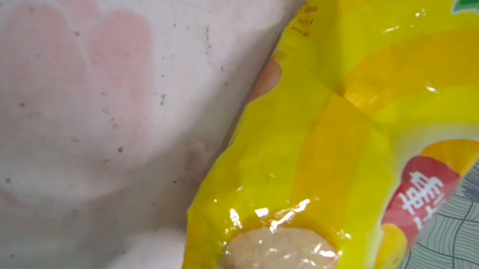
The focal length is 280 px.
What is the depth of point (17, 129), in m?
0.074
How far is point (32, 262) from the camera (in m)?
0.083
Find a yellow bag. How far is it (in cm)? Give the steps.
Pixel: (350, 152)
Endpoints: (274, 53), (475, 161)
Apparent span = √((475 - 274)² + (161 - 53)²) = 228 px
Real span ≈ 9.3 cm
Depth = focal length × real span / apparent span = 280 × 9.3 / 228 = 11.4 cm
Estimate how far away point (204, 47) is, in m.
0.109
